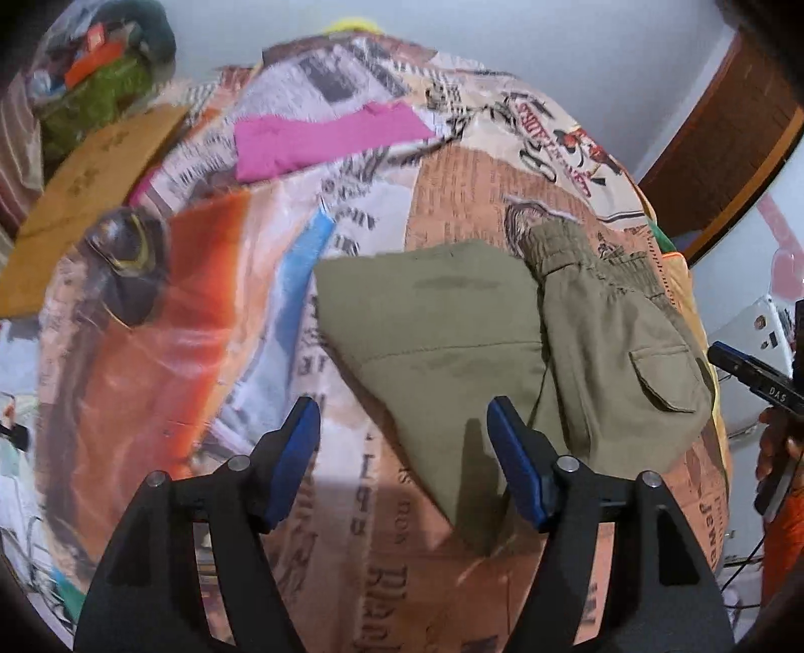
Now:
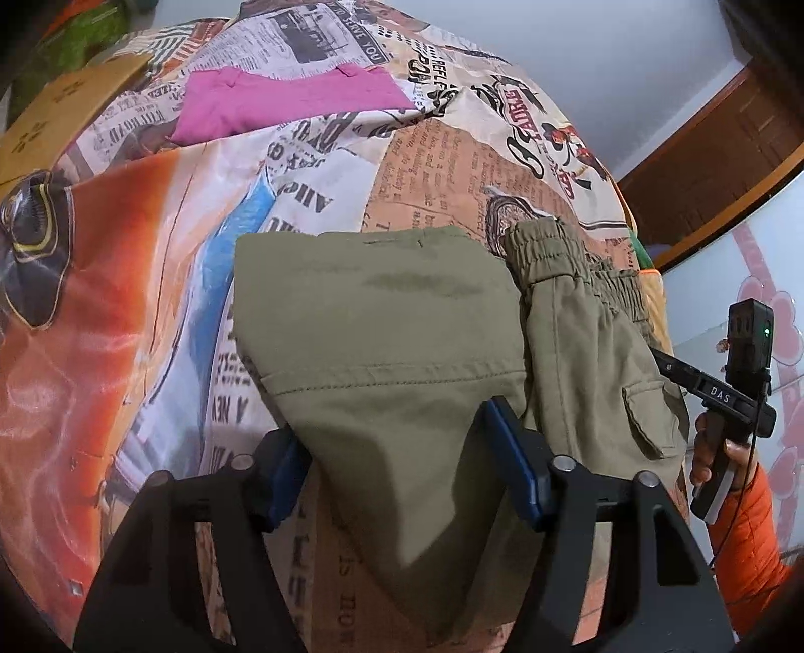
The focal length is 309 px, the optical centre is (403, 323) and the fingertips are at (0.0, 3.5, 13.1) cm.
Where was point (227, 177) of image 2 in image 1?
[292, 209]
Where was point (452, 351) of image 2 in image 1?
[484, 330]
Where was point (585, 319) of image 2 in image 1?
[587, 297]
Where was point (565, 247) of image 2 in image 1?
[569, 243]
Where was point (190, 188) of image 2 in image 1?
[263, 218]
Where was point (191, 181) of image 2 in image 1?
[263, 214]
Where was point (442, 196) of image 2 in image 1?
[467, 209]
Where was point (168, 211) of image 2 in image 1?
[247, 237]
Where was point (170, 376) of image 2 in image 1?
[260, 360]
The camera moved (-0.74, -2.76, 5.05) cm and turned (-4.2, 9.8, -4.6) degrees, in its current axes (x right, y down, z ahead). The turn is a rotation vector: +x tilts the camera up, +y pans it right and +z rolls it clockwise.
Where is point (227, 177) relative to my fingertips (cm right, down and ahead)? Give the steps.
Match in image 1: (292, 209)
Lens distortion: too large to triangulate
Estimated depth ≈ 18.4 cm
Right of the camera ≈ -13.2 cm
Down from the camera ≈ -10.9 cm
Offset = (right, down, depth) - fingertips = (-13.2, -10.9, 18.4) - (0.0, 3.5, 13.1) = (-13.2, -14.4, 5.3) cm
Is that point where the fingertips would close? no
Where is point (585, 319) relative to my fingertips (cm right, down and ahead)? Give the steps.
Match in image 1: (587, 297)
Lens distortion: large, but it has little effect on this depth
Corrected for the turn = (587, 297) rotated by (4.2, -9.8, 4.6) degrees = (525, 289)
Disparity in x = 525 - 585 = -60 px
Pixels from centre = 525 - 403 = 122 px
Depth = (focal length × move right - pixels from centre × move ahead) / disparity = (309 × (-0.74) - 122 × 5.05) / (-60) = (-228.66 - 616.1) / (-60) = -844.76 / (-60) = 14.1 cm
Right of the camera ≈ 9.5 cm
Down from the camera ≈ -0.2 cm
Offset = (right, down, depth) - fingertips = (9.5, -0.2, 14.1) - (0.0, 3.5, 13.1) = (9.5, -3.7, 1.0) cm
Is that point where the fingertips would close? no
